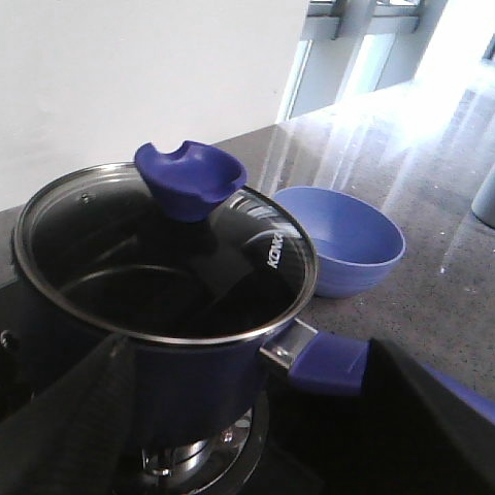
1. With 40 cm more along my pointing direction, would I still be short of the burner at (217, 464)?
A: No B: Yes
A
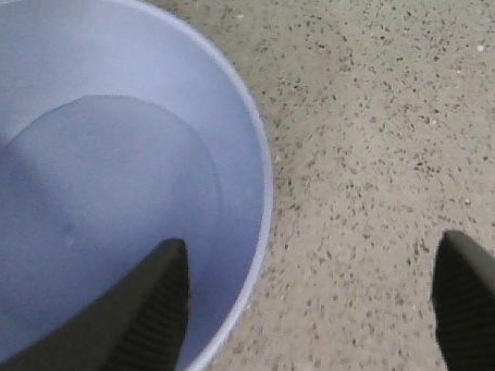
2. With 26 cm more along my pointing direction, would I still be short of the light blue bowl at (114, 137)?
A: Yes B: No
B
